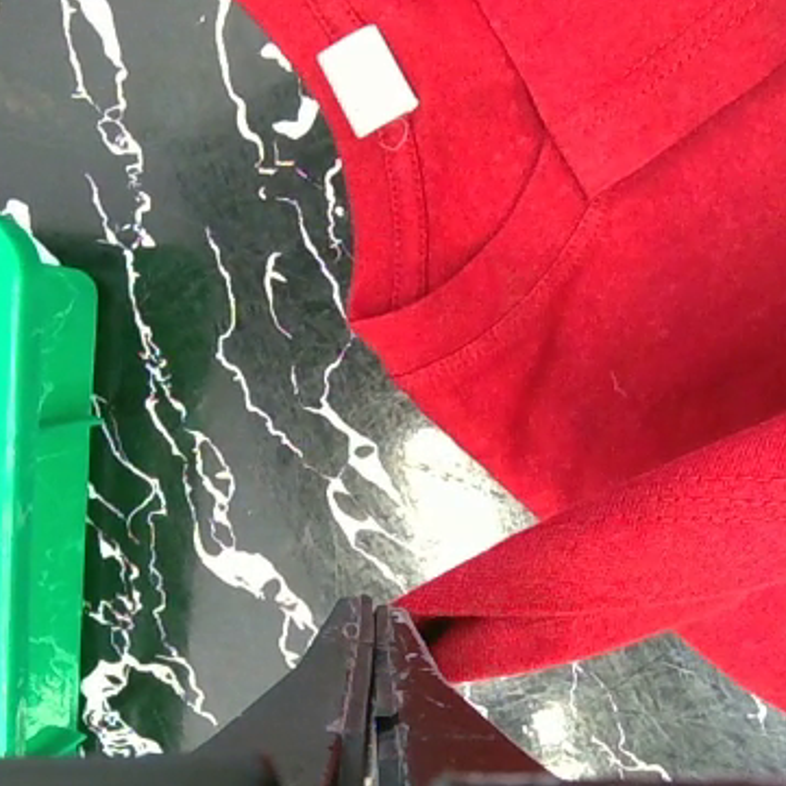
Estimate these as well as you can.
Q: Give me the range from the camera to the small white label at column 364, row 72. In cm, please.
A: The small white label at column 364, row 72 sits about 24.8 centimetres away.
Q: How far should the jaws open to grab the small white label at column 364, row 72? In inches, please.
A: Best guess: 0.8 inches.
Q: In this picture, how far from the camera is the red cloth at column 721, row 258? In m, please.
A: Close to 0.238 metres.
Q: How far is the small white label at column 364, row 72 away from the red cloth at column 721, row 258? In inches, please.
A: Roughly 4.6 inches.
